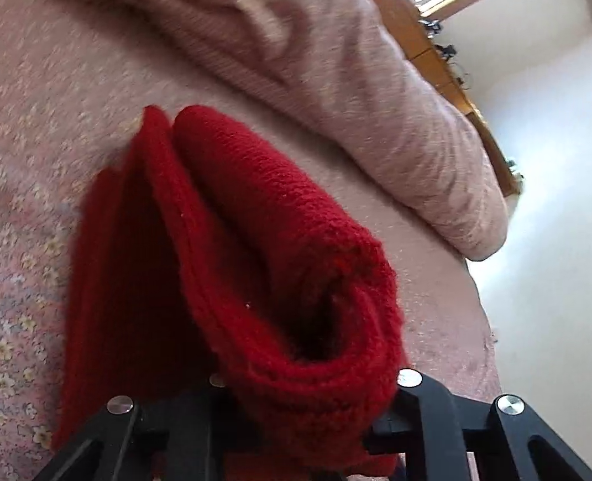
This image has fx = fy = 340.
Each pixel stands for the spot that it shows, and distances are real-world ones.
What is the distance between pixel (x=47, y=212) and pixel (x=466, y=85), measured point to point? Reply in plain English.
Estimated: 2.98 metres.
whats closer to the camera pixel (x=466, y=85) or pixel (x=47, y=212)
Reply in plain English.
That would be pixel (x=47, y=212).
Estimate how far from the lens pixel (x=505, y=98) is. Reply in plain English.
It's 2.17 metres away.
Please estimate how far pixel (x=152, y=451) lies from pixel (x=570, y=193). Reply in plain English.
Close to 2.28 metres.
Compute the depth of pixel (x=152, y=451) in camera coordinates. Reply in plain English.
About 0.07 metres from the camera.
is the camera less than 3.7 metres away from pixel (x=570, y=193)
Yes.
